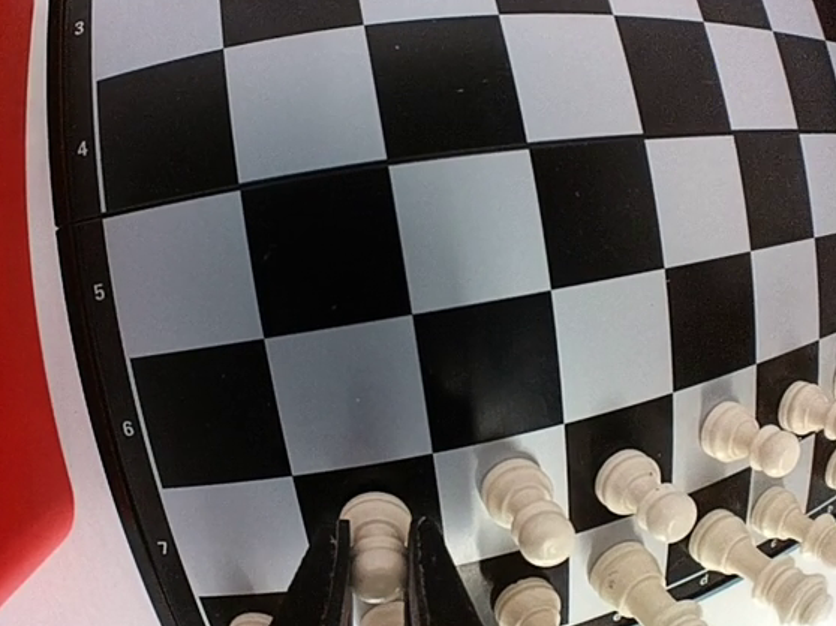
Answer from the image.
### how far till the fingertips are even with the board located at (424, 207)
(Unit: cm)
4.1 cm

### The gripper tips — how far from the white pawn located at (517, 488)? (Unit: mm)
33 mm

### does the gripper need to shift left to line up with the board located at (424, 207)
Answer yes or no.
no

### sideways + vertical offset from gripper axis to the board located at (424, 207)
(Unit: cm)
right 1.0 cm, up 5.6 cm

